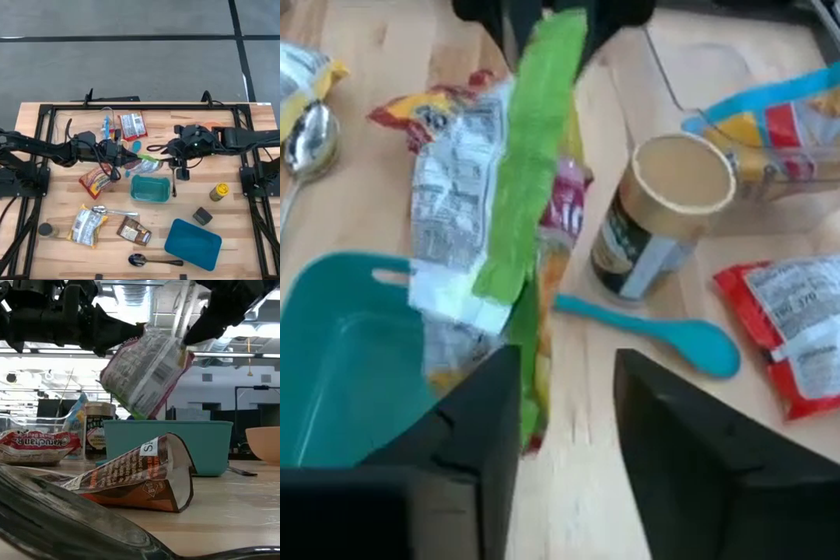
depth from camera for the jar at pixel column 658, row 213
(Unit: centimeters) 26.7 centimetres.
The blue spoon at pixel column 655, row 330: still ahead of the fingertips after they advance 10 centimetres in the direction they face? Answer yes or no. Yes.
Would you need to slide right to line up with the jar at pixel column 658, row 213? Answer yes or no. Yes.
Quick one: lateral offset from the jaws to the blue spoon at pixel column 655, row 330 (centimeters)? Right: 7.9 centimetres.
